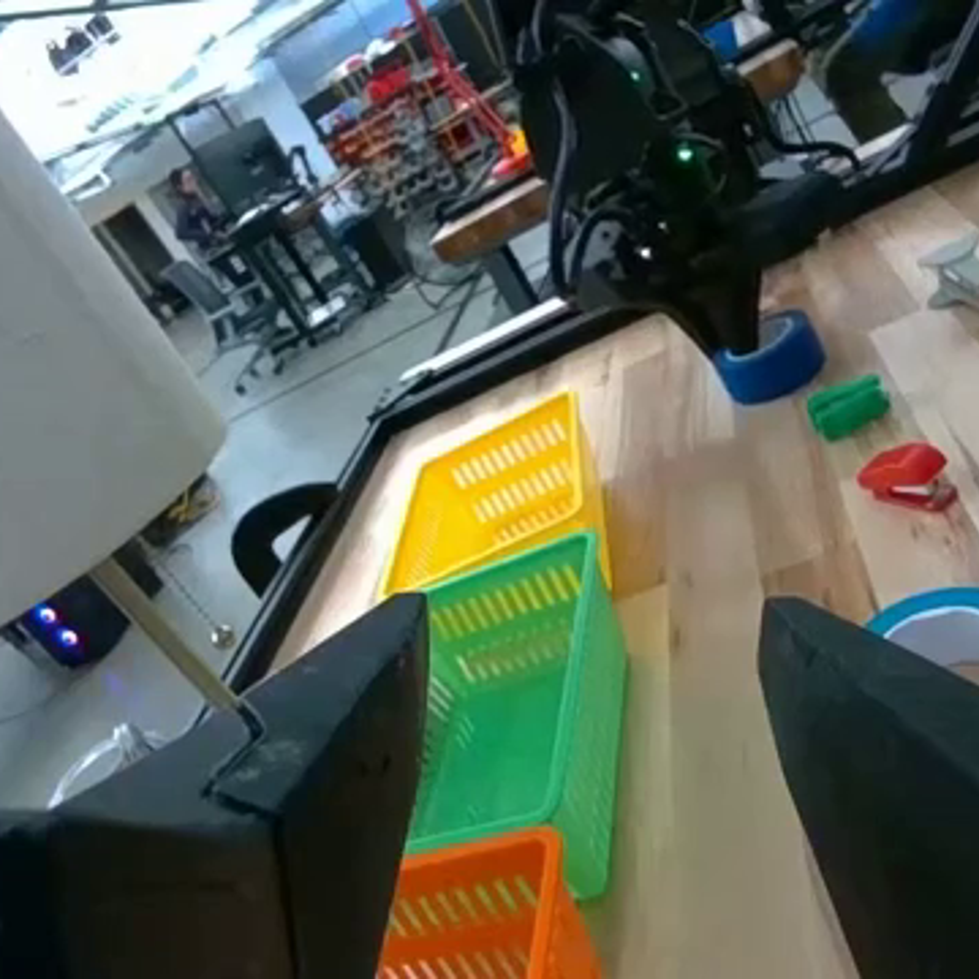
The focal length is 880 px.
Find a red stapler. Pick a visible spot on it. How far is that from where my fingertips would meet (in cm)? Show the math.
Where the fingertips would meet: pixel (613, 652), depth: about 11.0 cm
Red stapler: pixel (901, 474), depth: about 37.1 cm
Forward = object depth - fingertip depth = 37.1 - 11.0 = 26.1 cm
Right of the fingertips: about 14.6 cm
Down from the fingertips: about -2.9 cm
Straight-line distance = sqrt(forward^2 + right^2 + down^2) = sqrt(26.1^2 + 14.6^2 + (-2.9)^2) = 30.0 cm
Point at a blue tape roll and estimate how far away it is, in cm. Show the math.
Location: (770, 371)
Opposite edges: (723, 382), (815, 335)
Size in pixels = sqrt((815 - 723)^2 + (382 - 335)^2) = 103 px
Real size: about 5.9 cm
Depth = focal length * real size / size in pixels = 880 * 5.9 / 103 = 50.4 cm
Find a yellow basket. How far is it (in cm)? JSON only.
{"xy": [504, 493], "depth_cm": 54.9}
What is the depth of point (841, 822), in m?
0.085
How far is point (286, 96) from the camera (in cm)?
421.5
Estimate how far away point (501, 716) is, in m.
0.404
